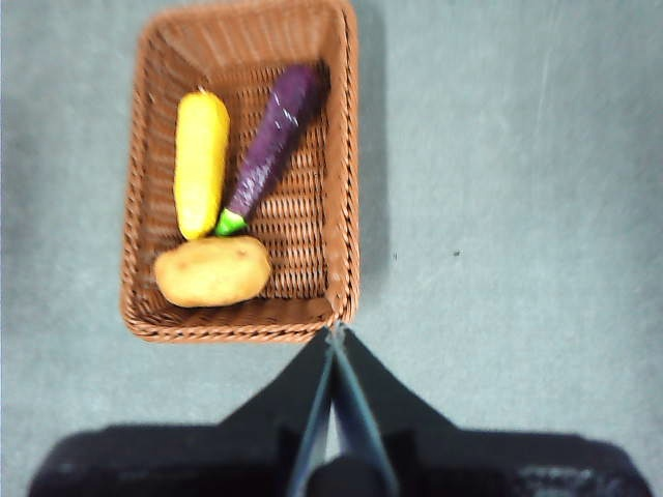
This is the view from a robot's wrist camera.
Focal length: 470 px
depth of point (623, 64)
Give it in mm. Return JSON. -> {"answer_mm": 409}
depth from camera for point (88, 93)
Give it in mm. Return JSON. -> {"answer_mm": 480}
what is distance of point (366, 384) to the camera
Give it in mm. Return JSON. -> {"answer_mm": 93}
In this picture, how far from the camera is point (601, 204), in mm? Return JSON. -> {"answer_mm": 395}
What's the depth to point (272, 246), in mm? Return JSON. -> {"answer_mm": 415}
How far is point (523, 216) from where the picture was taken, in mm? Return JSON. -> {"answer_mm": 402}
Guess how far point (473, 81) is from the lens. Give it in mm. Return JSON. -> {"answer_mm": 426}
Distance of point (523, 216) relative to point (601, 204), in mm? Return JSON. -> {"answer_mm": 63}
